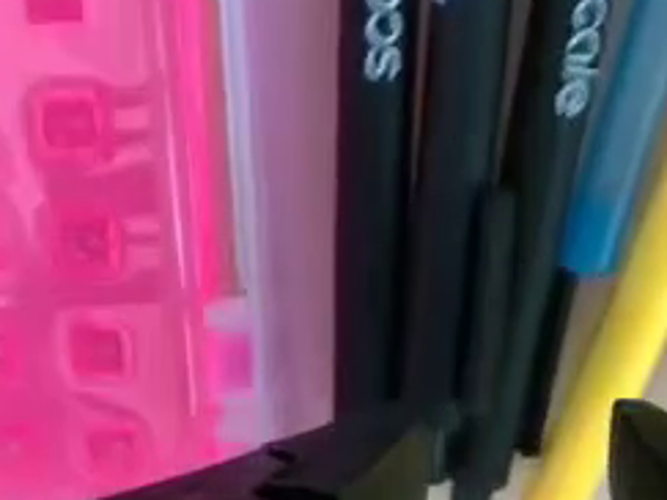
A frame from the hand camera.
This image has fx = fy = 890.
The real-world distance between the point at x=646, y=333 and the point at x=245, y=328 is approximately 5.5 centimetres.
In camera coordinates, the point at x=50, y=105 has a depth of 12.4 centimetres.
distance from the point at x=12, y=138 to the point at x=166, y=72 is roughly 2.4 centimetres
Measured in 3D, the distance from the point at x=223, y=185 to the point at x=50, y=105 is 2.5 centimetres.
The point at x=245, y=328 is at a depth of 12.8 centimetres.
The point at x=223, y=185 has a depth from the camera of 12.4 centimetres.
